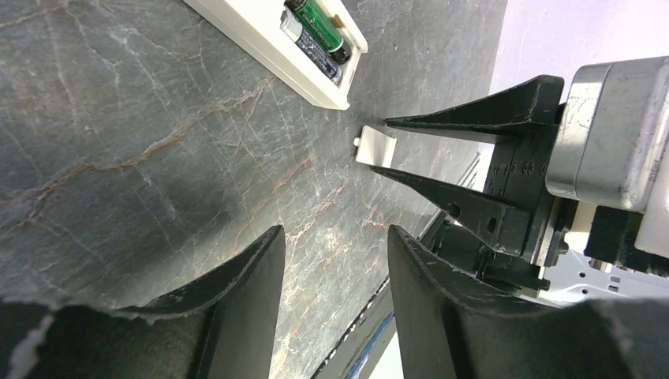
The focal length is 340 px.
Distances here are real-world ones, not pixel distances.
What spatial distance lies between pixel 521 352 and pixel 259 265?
72 mm

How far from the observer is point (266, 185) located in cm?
15.6

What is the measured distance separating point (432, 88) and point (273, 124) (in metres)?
0.227

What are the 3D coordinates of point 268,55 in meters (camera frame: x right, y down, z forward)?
(-0.025, -0.048, 0.120)

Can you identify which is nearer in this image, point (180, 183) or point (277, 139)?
point (180, 183)

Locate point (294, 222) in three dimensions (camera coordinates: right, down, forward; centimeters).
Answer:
(-2.4, 1.7, 18.3)

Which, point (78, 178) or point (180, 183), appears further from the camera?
point (180, 183)

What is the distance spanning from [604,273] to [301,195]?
38.2 centimetres

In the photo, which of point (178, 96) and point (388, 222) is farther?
point (388, 222)

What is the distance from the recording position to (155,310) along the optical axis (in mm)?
65

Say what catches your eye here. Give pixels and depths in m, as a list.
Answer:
- white remote [264, 35]: 0.107 m

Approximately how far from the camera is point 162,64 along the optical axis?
3.99 inches

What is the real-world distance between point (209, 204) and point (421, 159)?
0.268 m

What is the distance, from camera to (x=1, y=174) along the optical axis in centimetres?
7.7

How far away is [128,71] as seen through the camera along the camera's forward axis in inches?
3.69

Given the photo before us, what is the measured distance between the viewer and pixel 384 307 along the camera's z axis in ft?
1.230

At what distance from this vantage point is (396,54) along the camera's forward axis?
0.792ft

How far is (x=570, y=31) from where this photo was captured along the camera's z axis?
0.569 m
